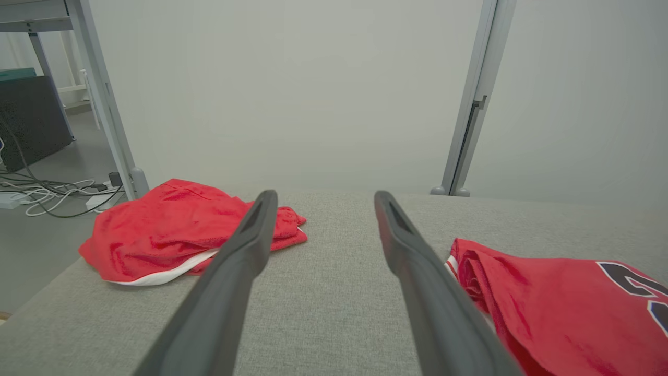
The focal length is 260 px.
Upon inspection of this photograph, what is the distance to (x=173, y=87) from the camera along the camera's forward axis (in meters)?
0.696

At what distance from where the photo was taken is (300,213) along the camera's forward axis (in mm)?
390

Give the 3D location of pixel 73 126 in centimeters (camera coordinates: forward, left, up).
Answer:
(208.8, 224.4, 48.5)

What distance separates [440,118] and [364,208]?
0.405 meters

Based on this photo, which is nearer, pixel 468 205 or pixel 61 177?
pixel 468 205

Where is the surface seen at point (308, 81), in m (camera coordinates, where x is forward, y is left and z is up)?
(0.654, 0.066, 0.260)

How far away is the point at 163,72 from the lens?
0.679m

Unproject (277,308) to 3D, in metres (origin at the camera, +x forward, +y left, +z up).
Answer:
(0.240, 0.053, -0.120)

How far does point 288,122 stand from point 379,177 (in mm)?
305

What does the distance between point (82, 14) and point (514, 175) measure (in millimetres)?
1270

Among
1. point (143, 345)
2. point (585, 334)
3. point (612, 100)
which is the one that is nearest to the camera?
point (585, 334)

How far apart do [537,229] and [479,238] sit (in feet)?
0.335

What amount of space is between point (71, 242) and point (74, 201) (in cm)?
33.5

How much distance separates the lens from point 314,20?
590 mm

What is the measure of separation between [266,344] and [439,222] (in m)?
0.274

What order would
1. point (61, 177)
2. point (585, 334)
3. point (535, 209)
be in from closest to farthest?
point (585, 334) → point (535, 209) → point (61, 177)

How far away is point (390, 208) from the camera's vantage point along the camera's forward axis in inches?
3.63

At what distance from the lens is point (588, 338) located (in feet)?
0.564

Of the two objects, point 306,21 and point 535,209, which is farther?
point 306,21

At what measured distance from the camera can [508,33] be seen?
561 millimetres

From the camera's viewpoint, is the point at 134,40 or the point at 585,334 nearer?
the point at 585,334

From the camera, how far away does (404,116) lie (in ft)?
2.192

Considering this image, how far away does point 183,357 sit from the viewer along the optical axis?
0.167ft
